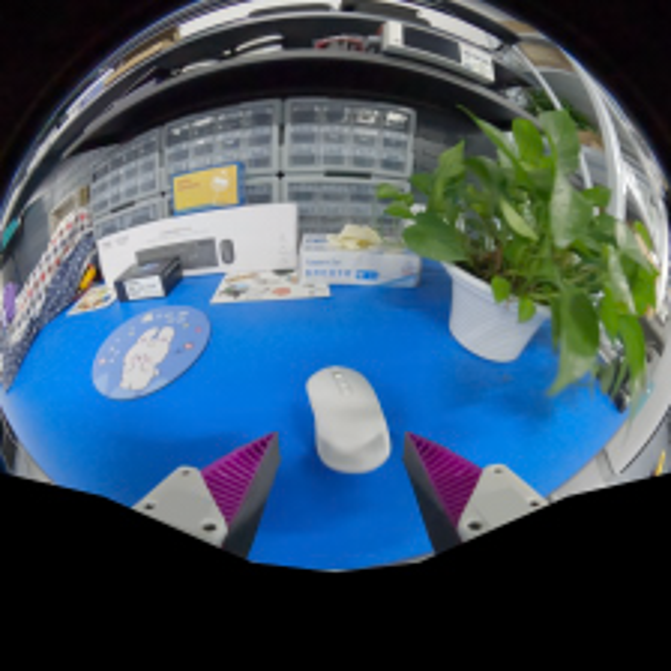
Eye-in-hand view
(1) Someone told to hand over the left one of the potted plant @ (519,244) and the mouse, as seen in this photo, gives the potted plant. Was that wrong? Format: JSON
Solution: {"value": "yes"}
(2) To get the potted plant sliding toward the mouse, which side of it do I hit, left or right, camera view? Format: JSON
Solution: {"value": "right"}
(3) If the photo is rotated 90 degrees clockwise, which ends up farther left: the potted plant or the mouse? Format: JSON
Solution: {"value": "the mouse"}
